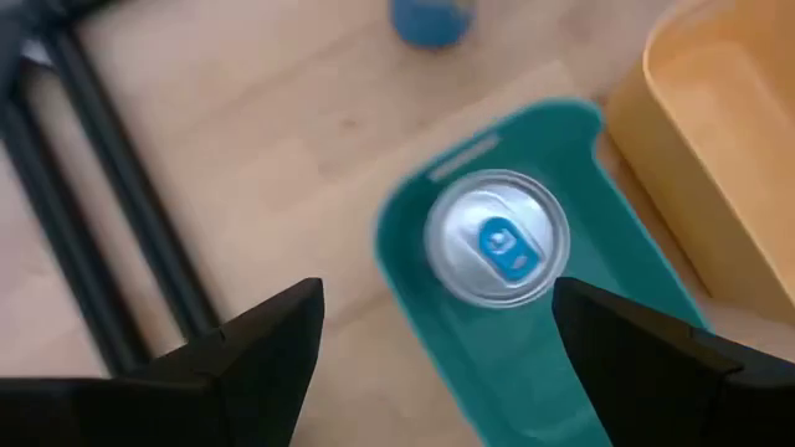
**Using top-left origin pixel coordinates, which of the blue-and-silver soda can at (498,237) or the blue can at (431,22) has the maximum vertical coordinate?
A. the blue can
B. the blue-and-silver soda can**
B

**Suppose a leash fixed at the camera lets a toy go as far as the blue-and-silver soda can at (498,237) at most. Could the toy get to the blue can at (431,22)?
A. no
B. yes**
A

